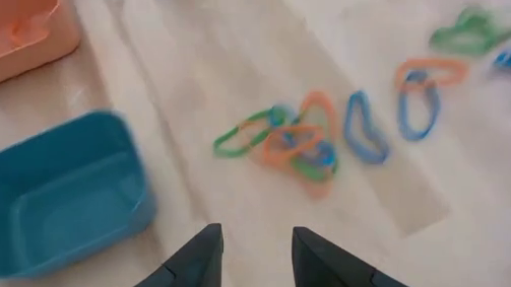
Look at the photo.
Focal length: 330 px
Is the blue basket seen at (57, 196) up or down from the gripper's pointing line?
down
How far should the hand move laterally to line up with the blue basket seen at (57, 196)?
left by 17.5 cm
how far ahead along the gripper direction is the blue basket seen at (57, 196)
roughly 19.3 cm
